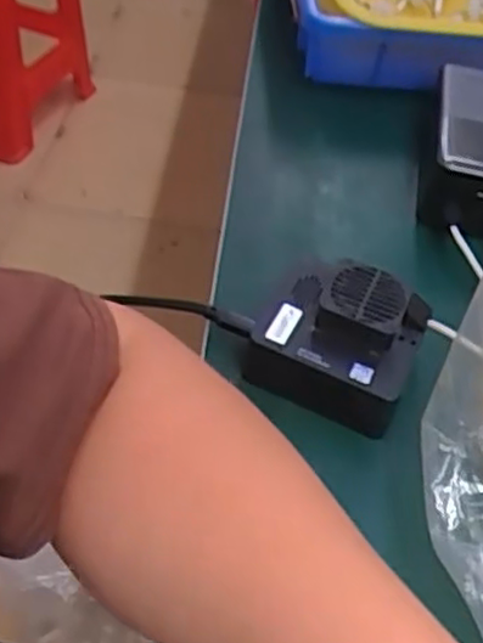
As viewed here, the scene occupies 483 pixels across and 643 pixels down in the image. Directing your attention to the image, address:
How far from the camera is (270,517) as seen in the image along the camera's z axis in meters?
0.276

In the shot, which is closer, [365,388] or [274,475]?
[274,475]

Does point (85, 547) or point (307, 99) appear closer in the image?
point (85, 547)

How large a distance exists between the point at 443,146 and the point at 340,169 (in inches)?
3.04

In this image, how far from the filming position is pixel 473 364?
0.378 meters

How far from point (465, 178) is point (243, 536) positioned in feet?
0.956

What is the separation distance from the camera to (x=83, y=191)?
162.0 cm

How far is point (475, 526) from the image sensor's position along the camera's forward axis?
1.066 ft

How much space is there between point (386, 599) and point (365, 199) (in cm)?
31.7

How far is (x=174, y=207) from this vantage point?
1.567 m

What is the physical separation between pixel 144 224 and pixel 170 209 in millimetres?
61

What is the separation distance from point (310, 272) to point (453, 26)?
282mm

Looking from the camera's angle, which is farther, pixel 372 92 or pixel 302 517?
pixel 372 92

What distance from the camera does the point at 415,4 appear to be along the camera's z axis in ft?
1.972

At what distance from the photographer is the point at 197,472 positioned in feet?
0.944

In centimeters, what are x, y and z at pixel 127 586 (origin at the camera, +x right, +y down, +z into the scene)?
(-4.0, 9.2, 28.6)

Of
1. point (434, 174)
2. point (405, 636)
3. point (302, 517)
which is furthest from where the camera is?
point (434, 174)

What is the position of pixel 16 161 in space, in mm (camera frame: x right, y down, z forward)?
(-483, -344, 1647)

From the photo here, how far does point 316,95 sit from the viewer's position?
608 millimetres

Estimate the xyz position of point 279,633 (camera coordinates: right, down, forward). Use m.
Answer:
(0.012, 0.095, 0.251)

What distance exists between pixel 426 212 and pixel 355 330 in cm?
15.1

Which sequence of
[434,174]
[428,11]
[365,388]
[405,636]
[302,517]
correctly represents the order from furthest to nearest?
[428,11], [434,174], [365,388], [302,517], [405,636]

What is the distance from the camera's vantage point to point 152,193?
164.9cm
